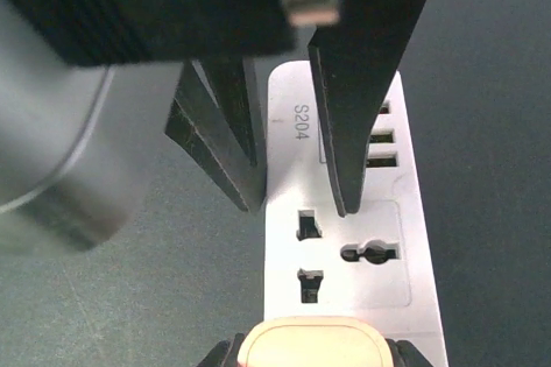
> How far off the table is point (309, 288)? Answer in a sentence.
Point (309, 288) is 2.7 centimetres above the table.
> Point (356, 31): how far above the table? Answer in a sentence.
Point (356, 31) is 10.0 centimetres above the table.
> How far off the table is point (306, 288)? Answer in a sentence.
Point (306, 288) is 2.7 centimetres above the table.
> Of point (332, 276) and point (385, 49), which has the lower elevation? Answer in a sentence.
Of point (332, 276) and point (385, 49), point (332, 276) is lower.
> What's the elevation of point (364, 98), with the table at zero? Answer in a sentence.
Relative to the table, the height of point (364, 98) is 8.4 centimetres.
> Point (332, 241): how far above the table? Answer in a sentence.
Point (332, 241) is 3.0 centimetres above the table.
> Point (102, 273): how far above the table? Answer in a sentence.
Point (102, 273) is 0.0 centimetres above the table.
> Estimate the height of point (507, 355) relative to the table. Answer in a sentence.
Relative to the table, the height of point (507, 355) is 0.0 centimetres.
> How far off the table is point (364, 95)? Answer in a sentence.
Relative to the table, the height of point (364, 95) is 8.5 centimetres.
